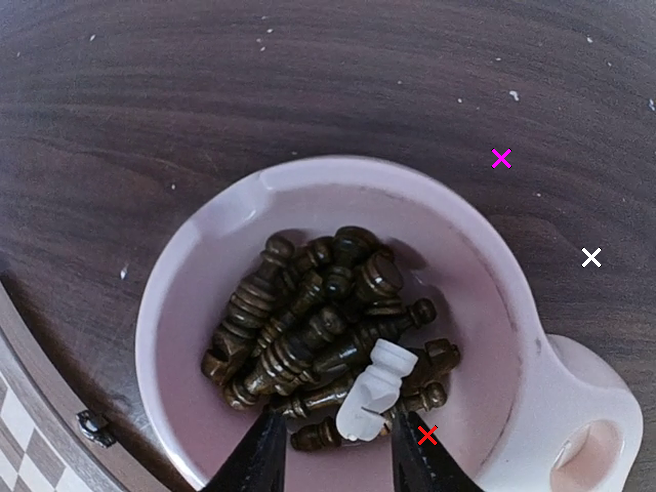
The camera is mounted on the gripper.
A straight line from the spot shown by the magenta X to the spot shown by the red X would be 0.131 m long.
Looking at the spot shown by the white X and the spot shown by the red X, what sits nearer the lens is the spot shown by the red X.
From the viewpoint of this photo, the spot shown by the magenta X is 0.152 m away.
